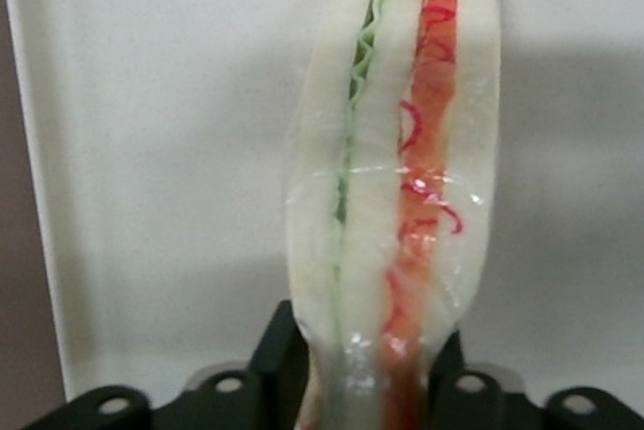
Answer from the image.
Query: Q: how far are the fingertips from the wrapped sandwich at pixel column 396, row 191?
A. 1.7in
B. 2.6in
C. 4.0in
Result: A.
